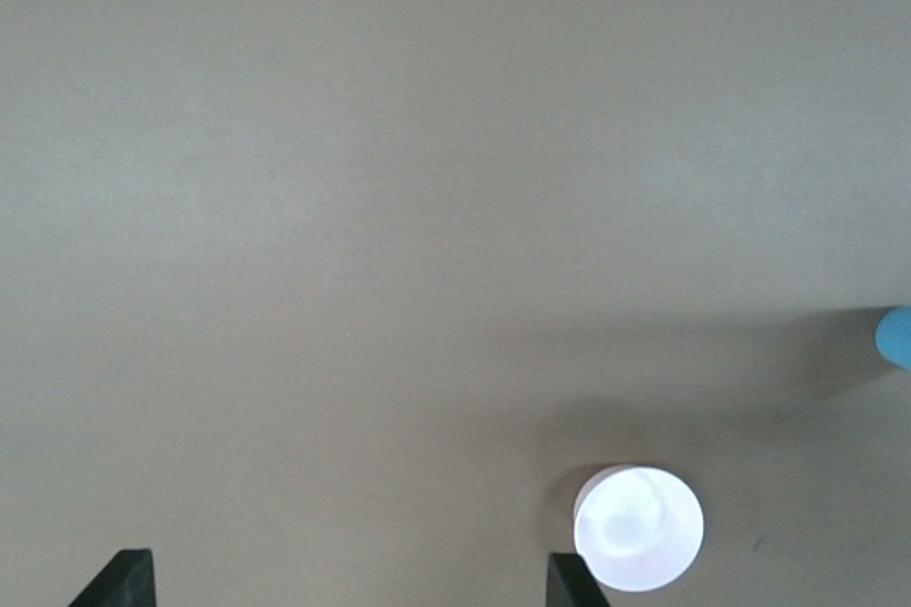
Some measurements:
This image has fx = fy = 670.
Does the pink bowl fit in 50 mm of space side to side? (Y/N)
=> N
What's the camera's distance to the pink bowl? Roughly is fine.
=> 631 mm
